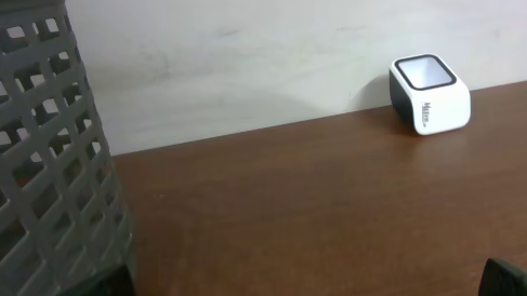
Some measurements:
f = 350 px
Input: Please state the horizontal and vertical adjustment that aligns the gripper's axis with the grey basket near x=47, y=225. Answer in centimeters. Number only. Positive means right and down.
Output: (-16.5, 6.3)
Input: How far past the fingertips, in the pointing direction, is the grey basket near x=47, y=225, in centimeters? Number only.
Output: 10.6
